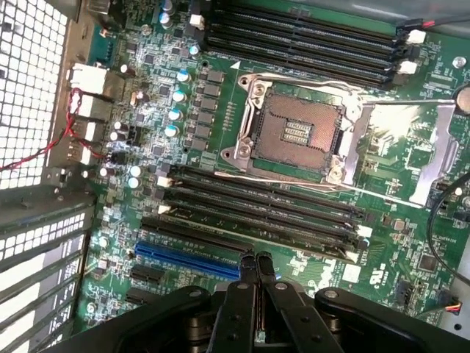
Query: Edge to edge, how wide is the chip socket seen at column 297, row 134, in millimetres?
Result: Roughly 59 mm.
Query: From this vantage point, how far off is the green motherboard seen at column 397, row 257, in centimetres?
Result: Roughly 22 cm.
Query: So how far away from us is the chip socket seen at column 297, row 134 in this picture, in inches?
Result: Roughly 8 in.
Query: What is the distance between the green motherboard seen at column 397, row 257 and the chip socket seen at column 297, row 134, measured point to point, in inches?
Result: Roughly 5 in.
